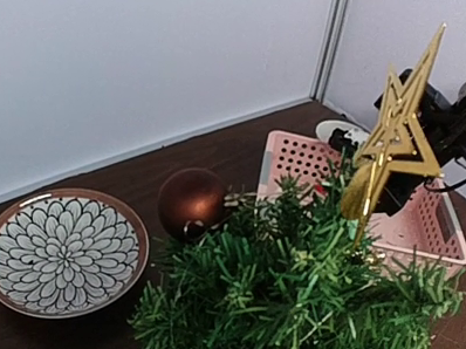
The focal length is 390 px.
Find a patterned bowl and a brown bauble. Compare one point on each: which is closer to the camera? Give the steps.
Patterned bowl: pixel (62, 252), depth ≈ 47.3 cm
Brown bauble: pixel (192, 200), depth ≈ 23.5 cm
Compare the depths: 23.5 < 47.3
Answer: brown bauble
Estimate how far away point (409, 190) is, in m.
0.47
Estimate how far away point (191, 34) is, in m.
0.63
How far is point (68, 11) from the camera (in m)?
0.49
